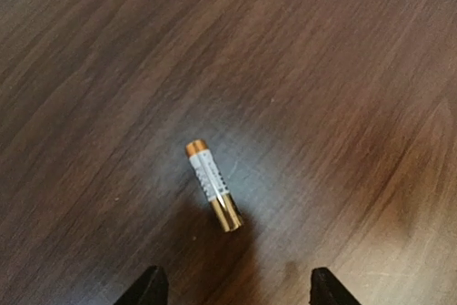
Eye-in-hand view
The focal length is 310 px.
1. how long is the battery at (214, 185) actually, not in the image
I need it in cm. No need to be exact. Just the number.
4
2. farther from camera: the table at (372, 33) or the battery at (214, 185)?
table
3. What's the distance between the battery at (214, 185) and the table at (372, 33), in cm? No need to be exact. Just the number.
13
